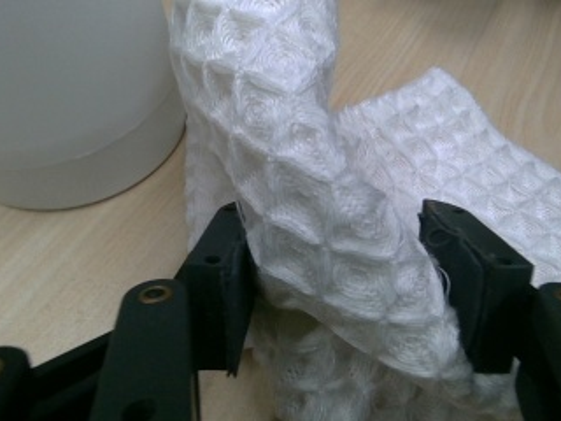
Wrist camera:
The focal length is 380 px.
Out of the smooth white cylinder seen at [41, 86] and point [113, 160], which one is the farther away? Point [113, 160]
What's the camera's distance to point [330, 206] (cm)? 6.7 cm
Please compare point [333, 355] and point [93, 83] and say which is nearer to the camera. Point [333, 355]
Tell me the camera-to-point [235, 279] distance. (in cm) 7.3 cm
